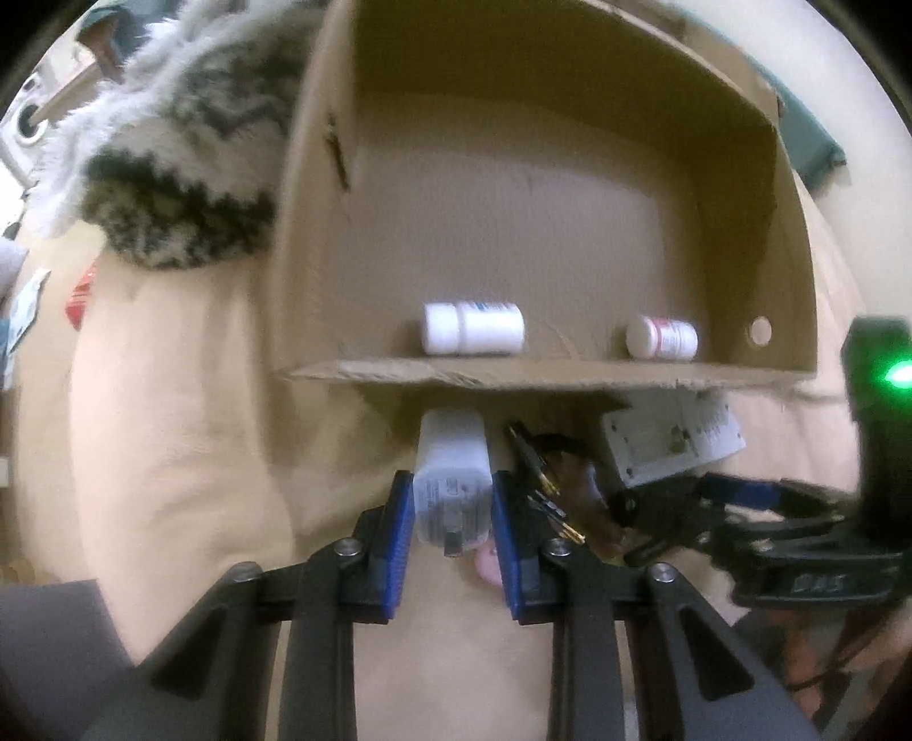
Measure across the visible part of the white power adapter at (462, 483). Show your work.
Real span ≈ 2.6 cm
Edge pixels: (413, 483), (492, 483)
Span in the image = 492 - 413 = 79 px
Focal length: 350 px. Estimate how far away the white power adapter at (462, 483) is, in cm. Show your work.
Distance = focal length · real span / span in the image = 350 · 2.6 / 79 = 11.5 cm
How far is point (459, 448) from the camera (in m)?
0.123
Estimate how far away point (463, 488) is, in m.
0.113
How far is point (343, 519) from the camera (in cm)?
15.0
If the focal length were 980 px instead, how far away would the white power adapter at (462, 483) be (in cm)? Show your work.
Distance = focal length · real span / span in the image = 980 · 2.6 / 79 = 32.3 cm
